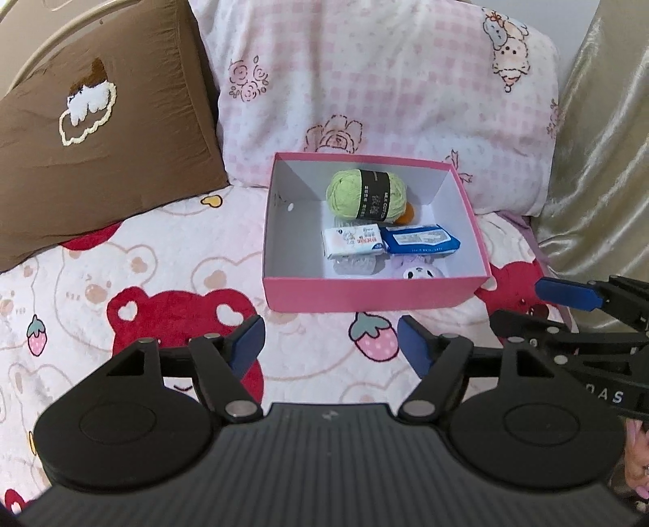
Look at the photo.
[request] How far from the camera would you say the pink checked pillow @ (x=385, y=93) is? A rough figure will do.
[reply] Around 41 centimeters.
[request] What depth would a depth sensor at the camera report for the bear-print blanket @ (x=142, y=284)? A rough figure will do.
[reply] Around 40 centimeters.
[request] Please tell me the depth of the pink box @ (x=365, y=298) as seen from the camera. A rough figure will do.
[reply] Around 37 centimeters.
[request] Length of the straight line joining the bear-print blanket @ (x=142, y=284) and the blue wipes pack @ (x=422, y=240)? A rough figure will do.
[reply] Around 43 centimeters.
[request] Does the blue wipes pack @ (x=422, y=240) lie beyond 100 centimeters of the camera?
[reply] No.
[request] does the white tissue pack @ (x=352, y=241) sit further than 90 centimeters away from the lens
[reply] No.
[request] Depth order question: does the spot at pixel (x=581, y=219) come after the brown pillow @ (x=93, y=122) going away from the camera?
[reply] Yes.
